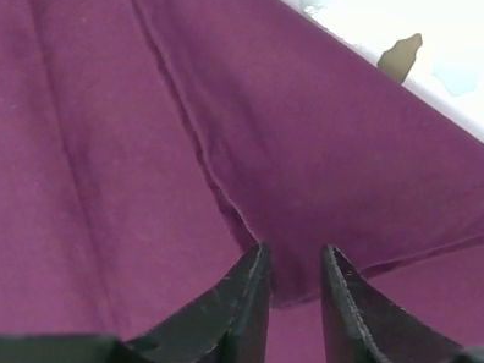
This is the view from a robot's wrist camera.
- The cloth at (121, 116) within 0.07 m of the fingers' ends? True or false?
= False.
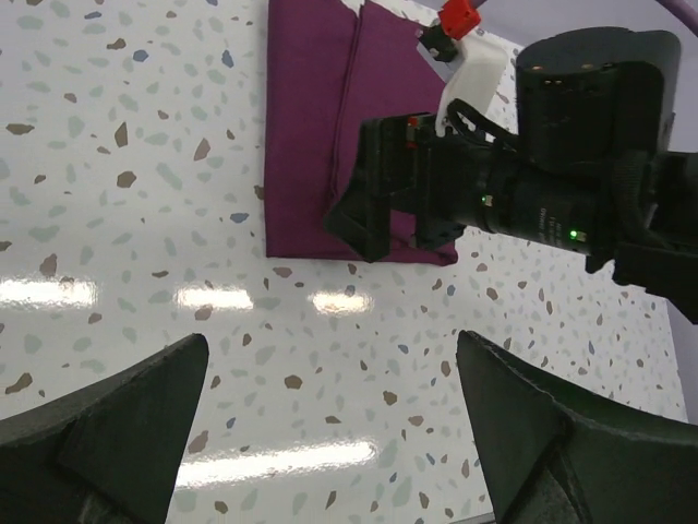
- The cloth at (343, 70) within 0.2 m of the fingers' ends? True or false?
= False.
